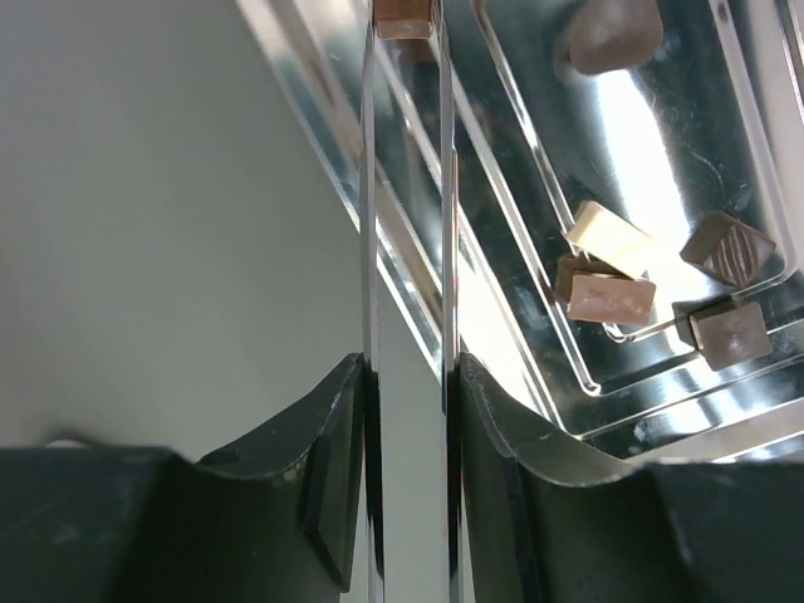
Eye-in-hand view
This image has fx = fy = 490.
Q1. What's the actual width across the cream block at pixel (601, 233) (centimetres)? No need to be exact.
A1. That'd be about 2 cm.

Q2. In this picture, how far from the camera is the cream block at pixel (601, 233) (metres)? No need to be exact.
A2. Estimated at 0.21 m.

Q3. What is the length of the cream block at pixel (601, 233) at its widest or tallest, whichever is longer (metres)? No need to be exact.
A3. It's 0.04 m long.

